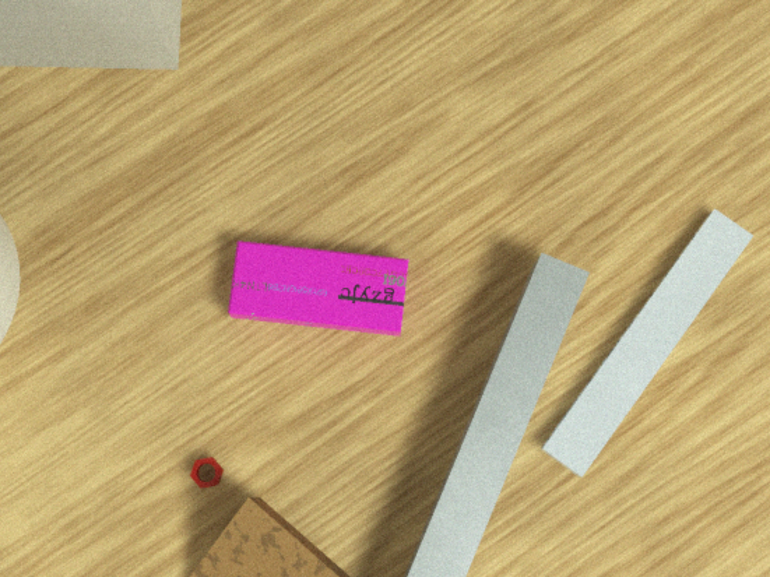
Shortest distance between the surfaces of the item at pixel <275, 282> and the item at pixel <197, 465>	49mm
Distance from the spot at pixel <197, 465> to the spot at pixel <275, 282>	67mm
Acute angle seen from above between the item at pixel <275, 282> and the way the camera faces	87°
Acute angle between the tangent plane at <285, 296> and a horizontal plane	0°
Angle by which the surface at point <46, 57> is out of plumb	0°
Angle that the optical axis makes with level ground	79°
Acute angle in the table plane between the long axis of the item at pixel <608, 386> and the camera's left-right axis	54°
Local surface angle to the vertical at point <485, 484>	90°
